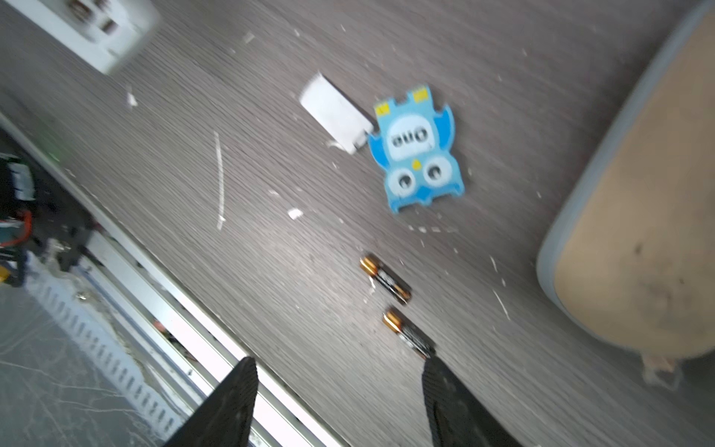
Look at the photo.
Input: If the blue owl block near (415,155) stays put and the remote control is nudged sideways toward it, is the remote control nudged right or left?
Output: Right.
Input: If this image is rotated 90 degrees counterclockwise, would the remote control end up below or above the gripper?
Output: Below.
